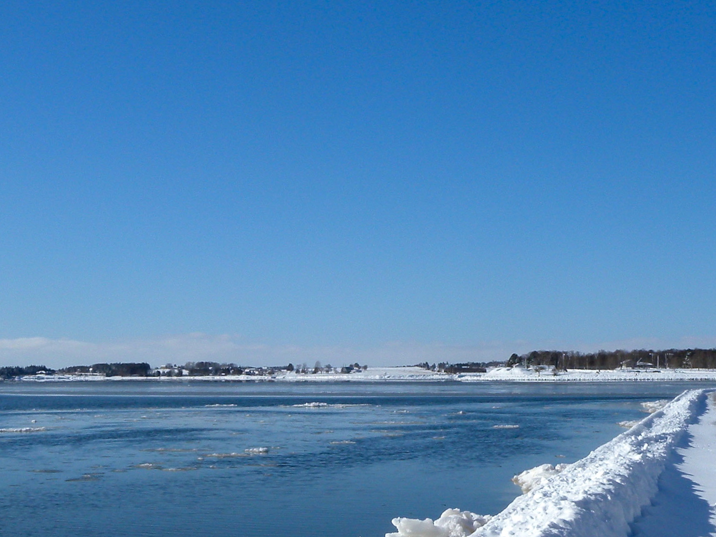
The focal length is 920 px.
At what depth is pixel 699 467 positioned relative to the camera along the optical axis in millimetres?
17685

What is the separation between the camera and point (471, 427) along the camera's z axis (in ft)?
132

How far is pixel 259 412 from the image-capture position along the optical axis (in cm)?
5673

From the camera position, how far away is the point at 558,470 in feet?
66.9

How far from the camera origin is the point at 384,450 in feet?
97.8

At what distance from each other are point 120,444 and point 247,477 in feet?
40.0

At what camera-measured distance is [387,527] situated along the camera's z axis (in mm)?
16229

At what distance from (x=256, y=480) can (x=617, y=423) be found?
73.8 feet

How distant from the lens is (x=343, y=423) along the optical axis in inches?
1740

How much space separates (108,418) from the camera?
5271 cm

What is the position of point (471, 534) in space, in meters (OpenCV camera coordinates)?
(1.46, 3.45, 11.42)

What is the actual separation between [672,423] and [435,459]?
7.69 meters

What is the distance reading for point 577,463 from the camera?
20289 mm

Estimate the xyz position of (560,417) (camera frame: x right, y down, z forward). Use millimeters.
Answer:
(10614, 7905, 46935)

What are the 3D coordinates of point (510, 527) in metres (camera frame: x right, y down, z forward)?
(1.77, 3.03, 10.30)
